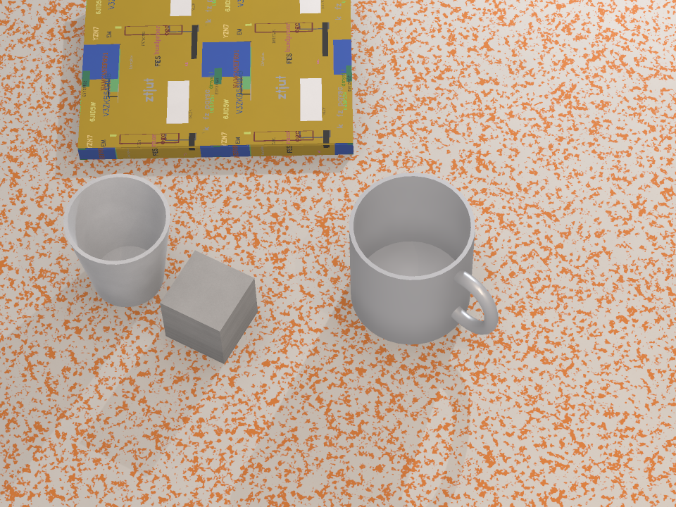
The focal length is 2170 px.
- The book @ [215, 79] is how far from the camera? Measure in meters. Tell me briefly.
- Approximately 1.7 meters.
- Give me the range from the camera to the mug @ [415, 244]. Measure in meters. Answer in a sentence.
- The depth is 1.6 meters.
- Tell me the distance from the viewpoint to the cup @ [120, 234]. Measure in meters. Tell me briefly.
- Looks like 1.6 meters.
- distance from camera to the spot at pixel [206, 84]? Measure in meters. Tell me briefly.
- Approximately 1.7 meters.
- What's the camera depth reading for the spot at pixel [419, 153]? Measure in meters. Tell me briefly.
- Estimated at 1.7 meters.
